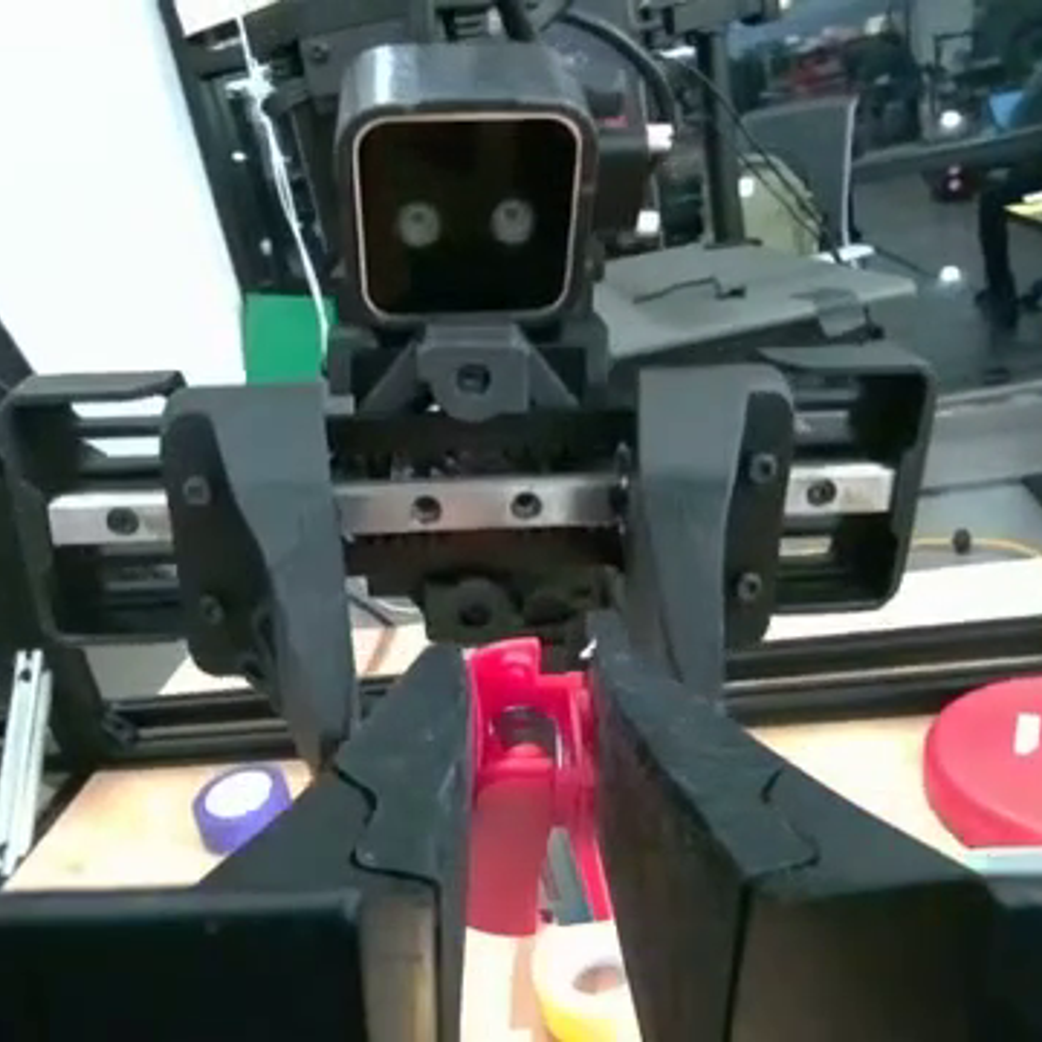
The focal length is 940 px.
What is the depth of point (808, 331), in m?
1.049
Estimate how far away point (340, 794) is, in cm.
7.0
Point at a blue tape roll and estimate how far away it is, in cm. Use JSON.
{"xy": [241, 800], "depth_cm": 60.7}
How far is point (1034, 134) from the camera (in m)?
3.401
